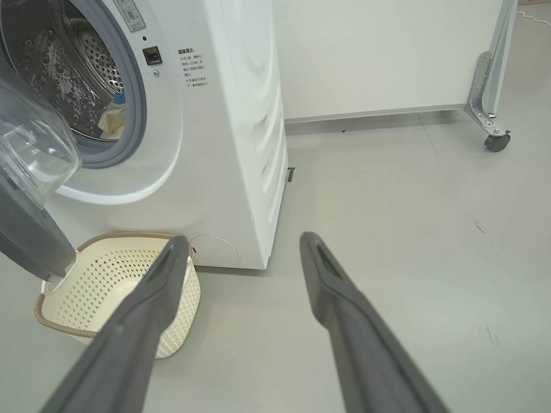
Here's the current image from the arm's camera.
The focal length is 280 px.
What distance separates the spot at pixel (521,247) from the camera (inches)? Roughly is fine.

25 in.

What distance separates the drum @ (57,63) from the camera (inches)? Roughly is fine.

24 in.

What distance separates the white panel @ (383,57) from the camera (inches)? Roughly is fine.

36 in.

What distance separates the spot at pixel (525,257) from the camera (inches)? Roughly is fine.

24 in.

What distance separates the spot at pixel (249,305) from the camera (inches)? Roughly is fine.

24 in.

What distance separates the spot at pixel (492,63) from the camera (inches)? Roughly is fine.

36 in.

